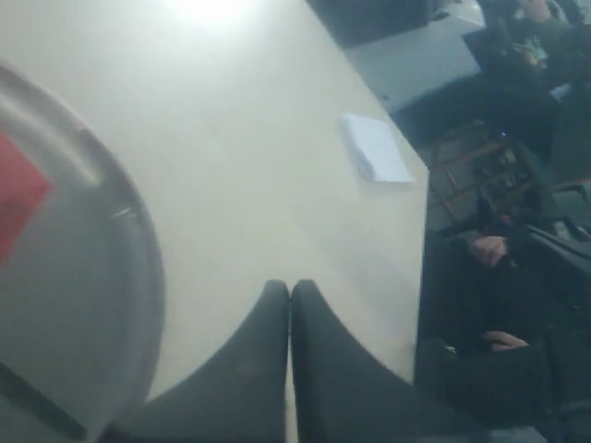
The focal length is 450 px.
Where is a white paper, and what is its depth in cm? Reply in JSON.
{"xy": [376, 148], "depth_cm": 62.9}
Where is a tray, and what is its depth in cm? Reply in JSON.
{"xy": [102, 277], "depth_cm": 27.8}
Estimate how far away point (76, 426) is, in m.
0.230
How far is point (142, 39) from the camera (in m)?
0.403
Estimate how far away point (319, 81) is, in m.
0.606
